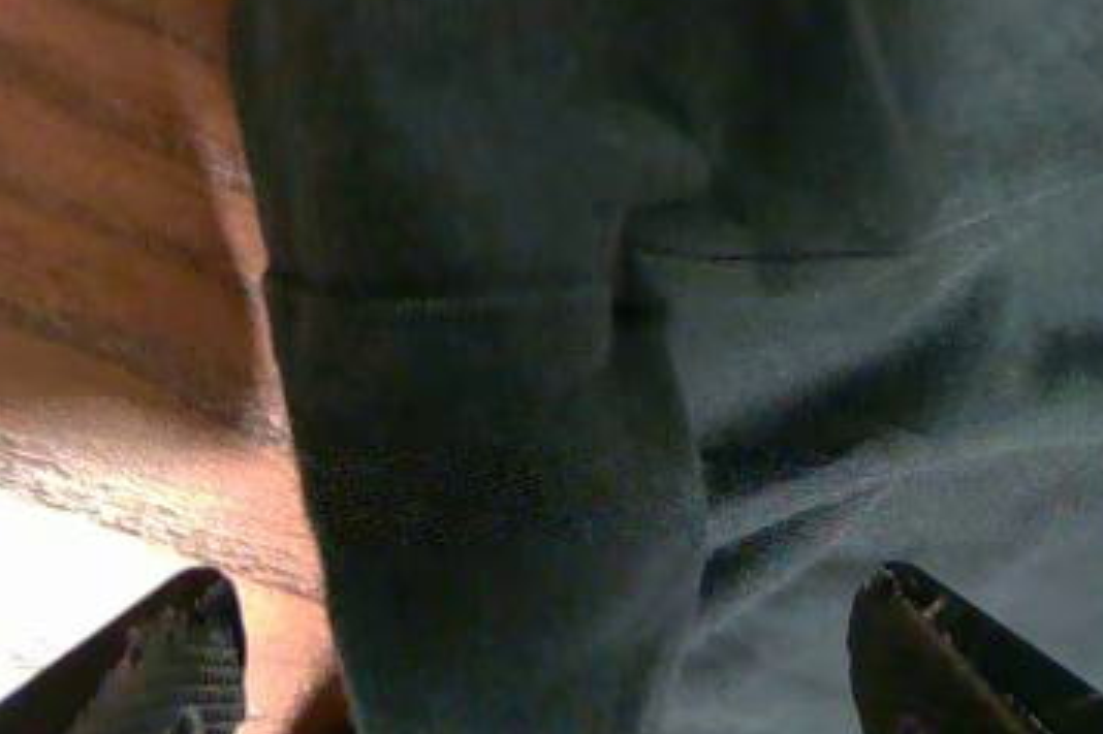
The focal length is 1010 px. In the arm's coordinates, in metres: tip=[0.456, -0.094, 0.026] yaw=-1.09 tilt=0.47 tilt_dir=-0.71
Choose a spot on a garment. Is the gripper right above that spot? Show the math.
Garment: at (766, 7)
Going straight down, the gripper lands at: (462, 513)
Gap right in the image ~ 0.044 m
Gap up in the image ~ 0.054 m
Image right, in the arm's axes = (cos(yaw), sin(yaw)) = (cos(-1.09), sin(-1.09)) = (0.462, -0.887)
Image up, in the arm's axes = (-sin(yaw), cos(yaw)) = (0.887, 0.462)
Move = gap right * image right + gap up * image up = 0.044 * (0.462, -0.887) + 0.054 * (0.887, 0.462) = (0.068, -0.014) m
Goal = tip + move = (0.456, -0.094) + (0.068, -0.014) = (0.524, -0.108) m
Length of the move = sqrt(0.068**2 + (-0.014)**2) = 0.069 m
Lined up (within 0.02 m)? 0.069 >= 0.02, so no
